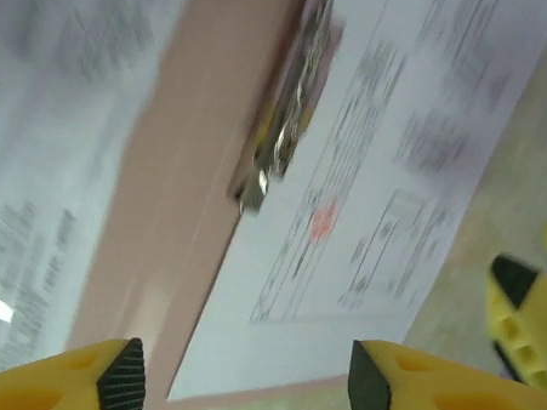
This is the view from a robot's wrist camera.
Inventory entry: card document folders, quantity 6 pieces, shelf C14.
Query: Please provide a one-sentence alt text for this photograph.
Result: A blurred close-up shows printed white papers and a pinkish card surface with a shiny metallic item on top, viewed between yellow and black gripper fingers.
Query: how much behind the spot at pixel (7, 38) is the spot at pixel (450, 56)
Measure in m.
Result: 0.143 m
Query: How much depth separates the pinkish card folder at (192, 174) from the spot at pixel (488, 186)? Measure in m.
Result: 0.182 m
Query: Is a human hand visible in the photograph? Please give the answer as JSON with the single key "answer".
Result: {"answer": "no"}
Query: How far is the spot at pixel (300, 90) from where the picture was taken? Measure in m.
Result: 0.199 m
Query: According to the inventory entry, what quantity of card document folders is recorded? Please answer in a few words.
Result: 6 pieces
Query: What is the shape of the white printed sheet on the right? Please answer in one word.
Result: Rectangular
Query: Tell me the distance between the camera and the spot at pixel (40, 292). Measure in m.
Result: 0.158 m
